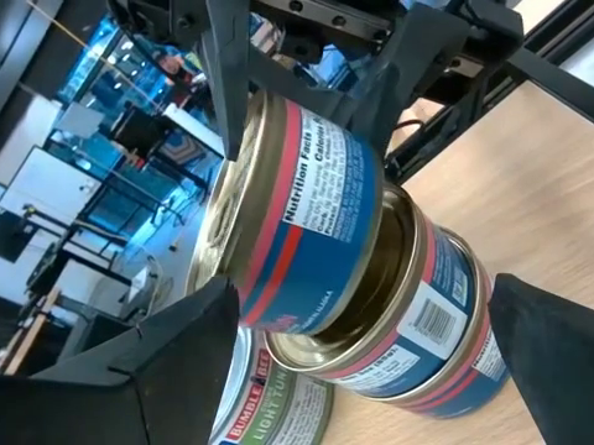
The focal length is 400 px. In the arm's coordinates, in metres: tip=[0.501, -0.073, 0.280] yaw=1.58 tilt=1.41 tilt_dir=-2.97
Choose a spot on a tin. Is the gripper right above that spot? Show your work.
Tin: pixel (288, 233)
Spot straight below the gripper: (540, 435)
Error right in the image ≈ -0.008 m
Error up in the image ≈ 0.016 m
Image right, in the arm's axes = (cos(yaw), sin(yaw)) = (cos(1.58), sin(1.58)) = (-0.009, 1.000)
Image up, in the arm's axes = (-sin(yaw), cos(yaw)) = (-1.000, -0.009)
Move = error right × image right + error up × image up = -0.008 × (-0.009, 1.000) + 0.016 × (-1.000, -0.009) = (-0.016, -0.008) m
New position = tip + move = (0.501, -0.073) + (-0.016, -0.008) = (0.485, -0.081) m
Length of the move = √((-0.016)² + (-0.008)²) = 0.018 m
Lined up (within 0.02 m)? 0.018 < 0.02, so yes
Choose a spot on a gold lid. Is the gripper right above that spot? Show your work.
Gold lid: pixel (313, 354)
Spot straight below the gripper: (540, 435)
Error right in the image ≈ -0.041 m
Error up in the image ≈ 0.015 m
Image right, in the arm's axes = (cos(yaw), sin(yaw)) = (cos(1.58), sin(1.58)) = (-0.009, 1.000)
Image up, in the arm's axes = (-sin(yaw), cos(yaw)) = (-1.000, -0.009)
Move = error right × image right + error up × image up = -0.041 × (-0.009, 1.000) + 0.015 × (-1.000, -0.009) = (-0.015, -0.041) m
New position = tip + move = (0.501, -0.073) + (-0.015, -0.041) = (0.486, -0.114) m
Length of the move = √((-0.015)² + (-0.041)²) = 0.044 m
Lined up (within 0.02 m)? 0.044 ≥ 0.02, so no
